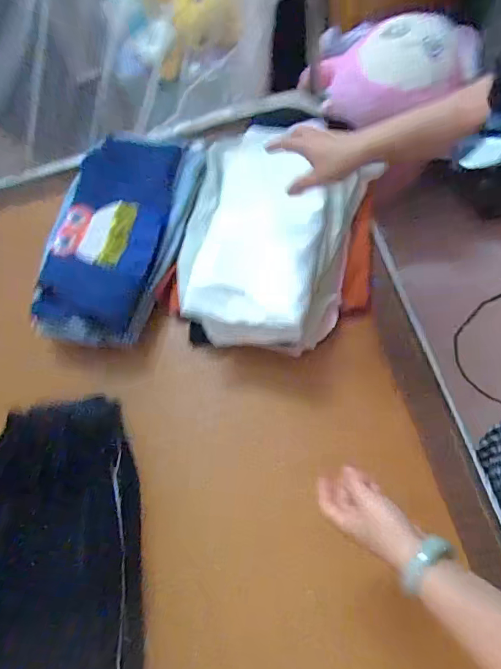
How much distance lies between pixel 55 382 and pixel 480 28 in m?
1.262

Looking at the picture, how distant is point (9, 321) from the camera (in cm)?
89.3

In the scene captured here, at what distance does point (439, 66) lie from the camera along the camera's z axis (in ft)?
3.301

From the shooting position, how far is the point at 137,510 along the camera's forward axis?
2.207 feet

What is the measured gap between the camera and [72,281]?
28.12 inches

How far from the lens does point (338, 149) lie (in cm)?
47.8

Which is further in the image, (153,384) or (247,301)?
(153,384)

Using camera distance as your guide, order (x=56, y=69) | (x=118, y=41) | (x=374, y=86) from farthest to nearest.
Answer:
(x=56, y=69), (x=118, y=41), (x=374, y=86)

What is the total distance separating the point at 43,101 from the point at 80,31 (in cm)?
32.7

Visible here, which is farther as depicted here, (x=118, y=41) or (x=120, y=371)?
(x=118, y=41)

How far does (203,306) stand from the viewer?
0.617 m

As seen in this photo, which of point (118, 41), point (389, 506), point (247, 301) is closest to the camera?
point (389, 506)

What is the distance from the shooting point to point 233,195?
0.760 m

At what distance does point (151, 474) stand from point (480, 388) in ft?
2.155

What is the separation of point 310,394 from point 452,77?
0.923m

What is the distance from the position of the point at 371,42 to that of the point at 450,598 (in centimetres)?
108.1

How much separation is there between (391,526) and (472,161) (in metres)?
0.319

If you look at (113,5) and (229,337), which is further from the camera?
(113,5)

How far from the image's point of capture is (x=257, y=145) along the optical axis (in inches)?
30.14

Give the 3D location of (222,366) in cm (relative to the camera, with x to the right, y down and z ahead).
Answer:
(-4.6, 5.3, 69.4)

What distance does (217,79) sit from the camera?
4.155ft

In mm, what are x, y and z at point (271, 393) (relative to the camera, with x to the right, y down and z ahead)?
(33, 94, 683)

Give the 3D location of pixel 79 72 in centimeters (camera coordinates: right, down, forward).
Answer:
(-53.0, -81.1, 131.3)
